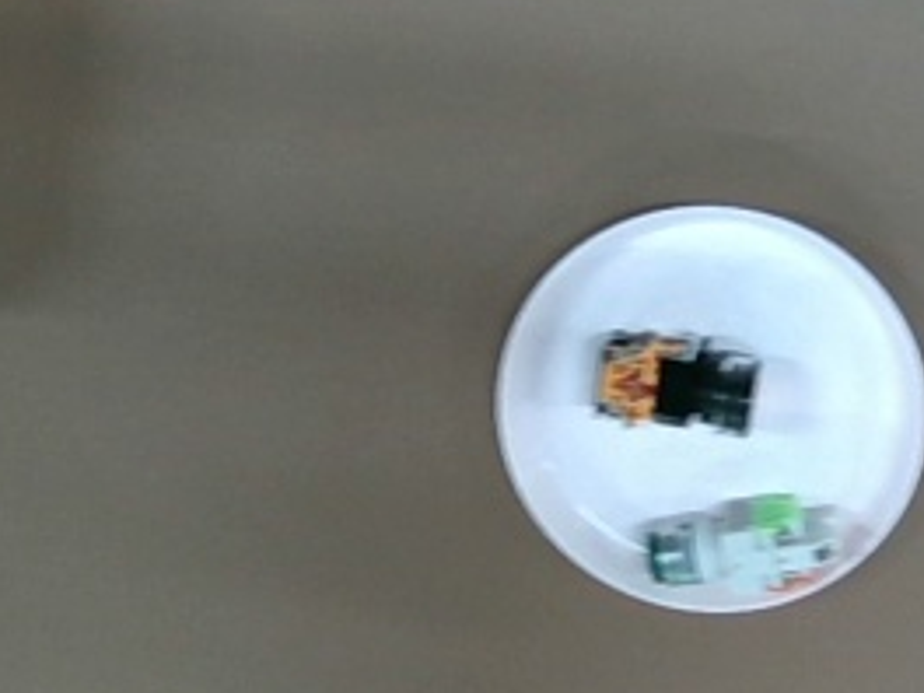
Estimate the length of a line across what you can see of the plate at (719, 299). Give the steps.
Physical size: about 18.0 cm
Opposite edges: (714, 208), (714, 610)
Size in the image = 610 - 208 = 402 px
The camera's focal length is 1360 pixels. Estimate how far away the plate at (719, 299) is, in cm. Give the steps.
Distance from the camera = focal length * physical size / size in the image = 1360 * 18.0 / 402 = 60.9 cm
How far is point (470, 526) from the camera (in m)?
0.627
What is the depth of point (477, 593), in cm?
63.3
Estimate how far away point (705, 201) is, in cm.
58.3
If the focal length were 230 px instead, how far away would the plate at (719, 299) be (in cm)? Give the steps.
Distance from the camera = focal length * physical size / size in the image = 230 * 18.0 / 402 = 10.3 cm
